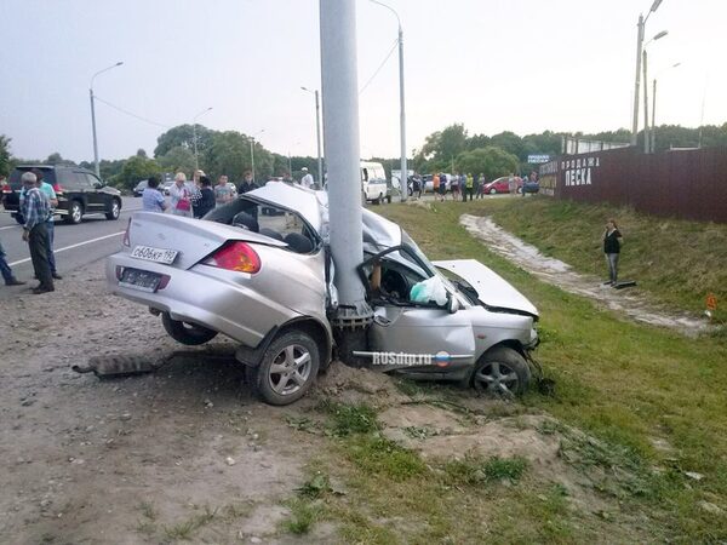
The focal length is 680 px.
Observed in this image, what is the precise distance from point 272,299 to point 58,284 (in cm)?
619

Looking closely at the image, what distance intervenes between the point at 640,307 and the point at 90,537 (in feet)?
45.0

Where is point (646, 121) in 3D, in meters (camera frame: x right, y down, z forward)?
(13.50, -7.20, 32.22)

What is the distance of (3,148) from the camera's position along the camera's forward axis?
43031mm

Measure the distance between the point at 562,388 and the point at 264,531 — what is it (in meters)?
4.61

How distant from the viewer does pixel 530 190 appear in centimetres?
4781

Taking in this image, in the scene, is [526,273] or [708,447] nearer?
[708,447]

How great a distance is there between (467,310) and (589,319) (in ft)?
24.6

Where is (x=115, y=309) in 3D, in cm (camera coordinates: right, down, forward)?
(-307, 46, 838)

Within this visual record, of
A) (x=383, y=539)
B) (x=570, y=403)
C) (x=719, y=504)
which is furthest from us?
(x=570, y=403)

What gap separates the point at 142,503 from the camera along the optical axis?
346 centimetres

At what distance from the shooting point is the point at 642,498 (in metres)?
4.58

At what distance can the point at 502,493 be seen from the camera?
4152mm

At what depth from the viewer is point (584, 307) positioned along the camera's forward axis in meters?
14.3

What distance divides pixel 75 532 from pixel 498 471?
2500 mm

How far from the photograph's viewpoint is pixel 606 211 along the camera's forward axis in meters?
24.8

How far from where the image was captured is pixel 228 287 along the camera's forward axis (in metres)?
4.65

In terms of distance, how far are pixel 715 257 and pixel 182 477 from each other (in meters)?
14.6

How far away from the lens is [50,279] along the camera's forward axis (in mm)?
9102

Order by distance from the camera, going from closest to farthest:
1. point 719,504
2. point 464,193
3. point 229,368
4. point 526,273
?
point 719,504
point 229,368
point 526,273
point 464,193

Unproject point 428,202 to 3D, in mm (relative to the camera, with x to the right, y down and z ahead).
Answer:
(3506, -3768, 36531)

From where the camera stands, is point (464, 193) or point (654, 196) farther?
point (464, 193)

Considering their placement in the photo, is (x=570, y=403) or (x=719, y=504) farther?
(x=570, y=403)
